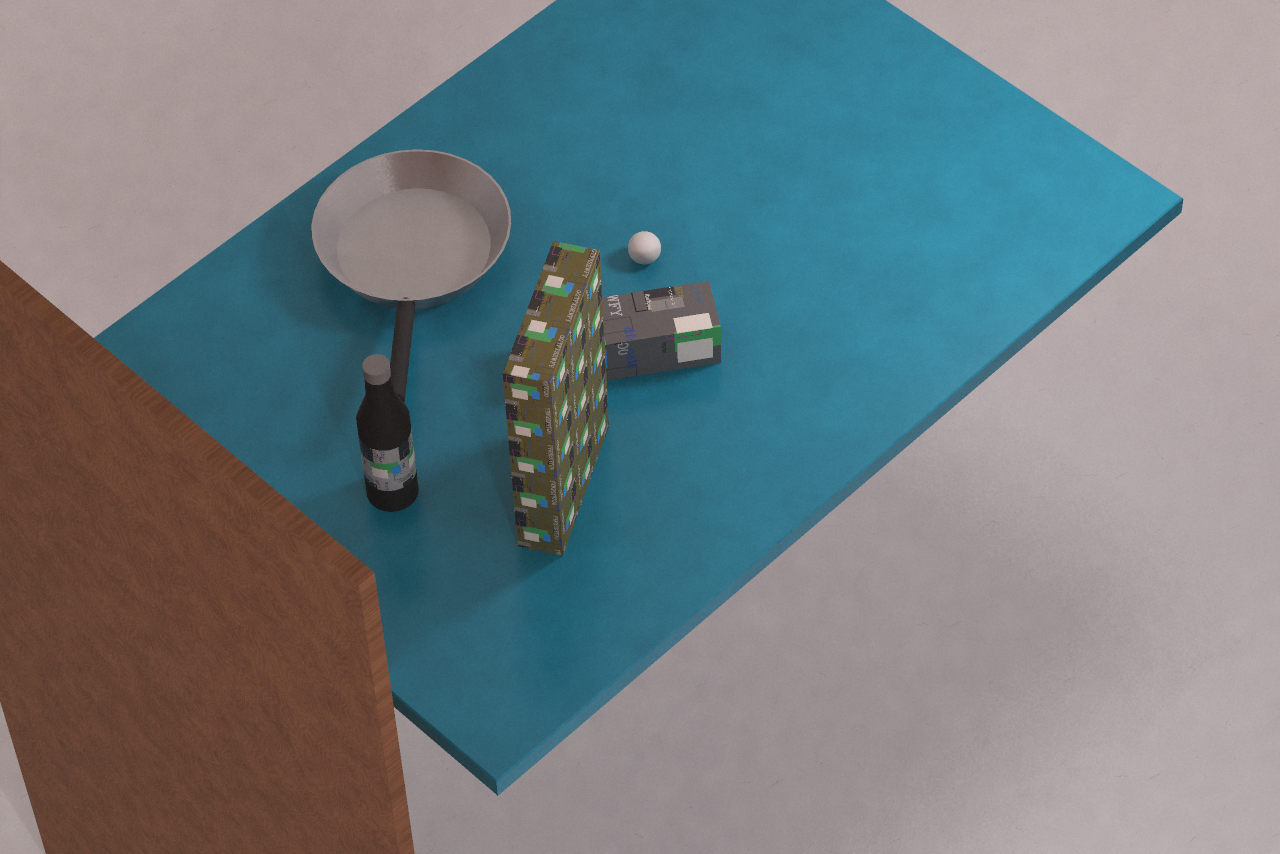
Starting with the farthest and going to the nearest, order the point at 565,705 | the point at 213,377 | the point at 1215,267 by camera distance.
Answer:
1. the point at 1215,267
2. the point at 213,377
3. the point at 565,705

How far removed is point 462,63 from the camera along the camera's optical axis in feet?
18.992

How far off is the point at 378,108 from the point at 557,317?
1.957 metres

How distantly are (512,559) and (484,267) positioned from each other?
1.403ft

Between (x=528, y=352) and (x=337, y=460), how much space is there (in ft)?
1.336

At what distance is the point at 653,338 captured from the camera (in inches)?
163.22

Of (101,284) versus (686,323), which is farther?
(101,284)

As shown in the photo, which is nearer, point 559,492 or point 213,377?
point 559,492

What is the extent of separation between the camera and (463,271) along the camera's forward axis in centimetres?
429.5

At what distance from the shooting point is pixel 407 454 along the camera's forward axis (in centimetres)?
401.8

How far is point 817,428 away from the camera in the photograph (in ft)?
13.587

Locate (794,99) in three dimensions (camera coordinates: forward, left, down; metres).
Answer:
(4.459, -0.193, -0.408)

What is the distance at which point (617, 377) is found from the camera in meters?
4.190

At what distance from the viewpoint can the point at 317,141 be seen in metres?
5.692

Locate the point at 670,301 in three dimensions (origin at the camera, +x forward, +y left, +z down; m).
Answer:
(4.175, -0.036, -0.147)

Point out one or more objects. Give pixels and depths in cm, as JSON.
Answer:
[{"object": "pan", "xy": [411, 235], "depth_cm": 433.2}, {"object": "bottle", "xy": [386, 440], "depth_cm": 397.7}]

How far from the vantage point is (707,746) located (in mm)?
4978

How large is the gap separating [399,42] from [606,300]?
1.747 metres
